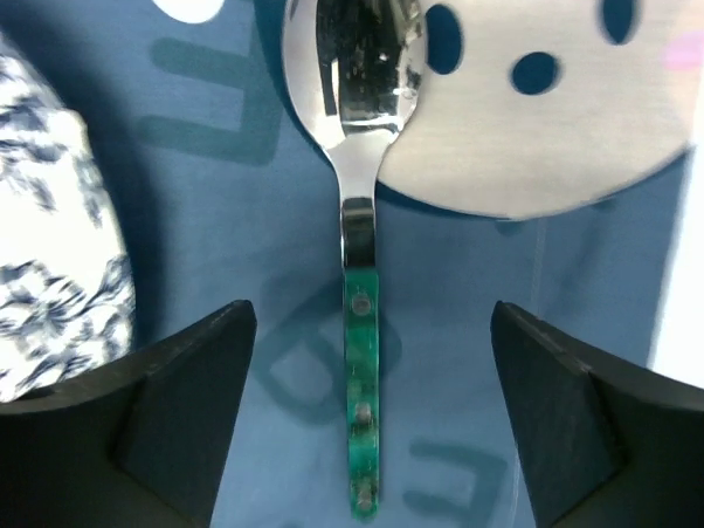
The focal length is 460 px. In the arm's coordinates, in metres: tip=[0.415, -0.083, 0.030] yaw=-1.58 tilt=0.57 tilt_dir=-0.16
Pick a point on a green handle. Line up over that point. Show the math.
Green handle: at (363, 370)
Spot straight below the gripper: (367, 295)
Gap right in the picture ≈ -0.002 m
Gap up in the picture ≈ -0.029 m
Picture right, in the arm's axes = (cos(yaw), sin(yaw)) = (cos(-1.58), sin(-1.58)) = (-0.009, -1.000)
Picture up, in the arm's axes = (-sin(yaw), cos(yaw)) = (1.000, -0.009)
Move = gap right · picture right + gap up · picture up = -0.002 · (-0.009, -1.000) + (-0.029) · (1.000, -0.009) = (-0.029, 0.002) m
Goal = tip + move = (0.415, -0.083) + (-0.029, 0.002) = (0.386, -0.081) m
Distance to move = √((-0.029)² + 0.002²) = 0.029 m
Lined up to begin with (within 0.02 m)? 0.029 ≥ 0.02, so no
